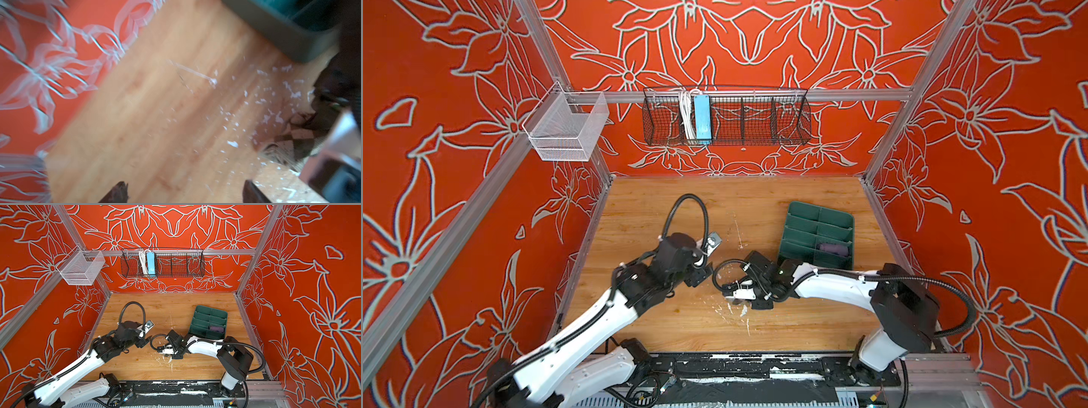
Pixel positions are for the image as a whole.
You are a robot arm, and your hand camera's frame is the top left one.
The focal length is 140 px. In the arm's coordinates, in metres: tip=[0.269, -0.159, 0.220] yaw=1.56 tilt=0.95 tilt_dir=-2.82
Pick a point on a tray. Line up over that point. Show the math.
Tray: pixel (284, 28)
Spot straight below the gripper: (226, 178)
Offset right in the picture ≈ 0.133 m
Offset up in the picture ≈ 0.212 m
Picture right, in the arm's axes = (cos(yaw), sin(yaw)) = (cos(1.56), sin(1.56)) = (0.011, 1.000)
Picture up, in the arm's axes = (-sin(yaw), cos(yaw)) = (-1.000, 0.011)
Move = offset right · picture right + offset up · picture up = 0.133 · (0.011, 1.000) + 0.212 · (-1.000, 0.011) = (-0.211, 0.135) m
New position = tip + move = (0.269, -0.159) + (-0.211, 0.135) = (0.058, -0.024) m
Distance to move = √((-0.211)² + 0.135²) = 0.250 m
Lined up to begin with (within 0.02 m)? 0.250 ≥ 0.02, so no
